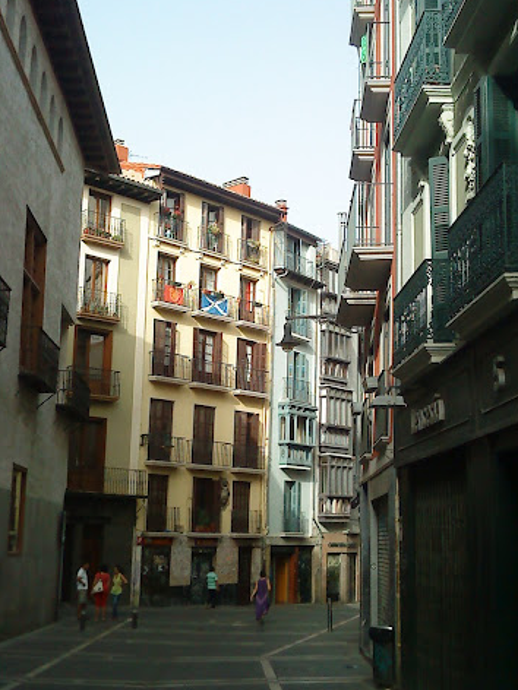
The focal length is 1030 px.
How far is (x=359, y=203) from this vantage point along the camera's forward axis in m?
21.1

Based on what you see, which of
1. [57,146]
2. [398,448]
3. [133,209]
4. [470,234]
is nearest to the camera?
[470,234]

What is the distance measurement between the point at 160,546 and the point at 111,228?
14.4 metres

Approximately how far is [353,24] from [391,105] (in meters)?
6.41

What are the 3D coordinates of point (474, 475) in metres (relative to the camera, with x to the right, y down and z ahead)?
(2.42, 1.47, 11.50)

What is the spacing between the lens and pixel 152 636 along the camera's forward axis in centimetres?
2710

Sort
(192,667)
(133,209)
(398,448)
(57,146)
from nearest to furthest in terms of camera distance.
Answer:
(398,448)
(192,667)
(57,146)
(133,209)

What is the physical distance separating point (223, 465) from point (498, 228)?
1583 inches

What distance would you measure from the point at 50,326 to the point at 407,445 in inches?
548

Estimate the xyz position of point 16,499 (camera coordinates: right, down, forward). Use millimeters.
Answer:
(-5542, 3533, 23547)

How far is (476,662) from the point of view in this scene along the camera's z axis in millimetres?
11119

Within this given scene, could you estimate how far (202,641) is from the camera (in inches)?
1041

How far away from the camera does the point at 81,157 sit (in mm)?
31929

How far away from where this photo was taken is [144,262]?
4748cm

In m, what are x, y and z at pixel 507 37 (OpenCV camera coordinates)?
(2.66, -3.31, 10.99)

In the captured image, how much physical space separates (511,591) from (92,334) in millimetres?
36154

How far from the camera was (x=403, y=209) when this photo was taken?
17211 millimetres

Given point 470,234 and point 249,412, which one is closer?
point 470,234

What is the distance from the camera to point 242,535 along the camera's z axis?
49.3 m

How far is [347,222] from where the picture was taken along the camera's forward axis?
2123cm

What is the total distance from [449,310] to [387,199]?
7.52 meters

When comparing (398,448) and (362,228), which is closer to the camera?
(398,448)

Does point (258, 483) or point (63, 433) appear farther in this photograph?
point (258, 483)
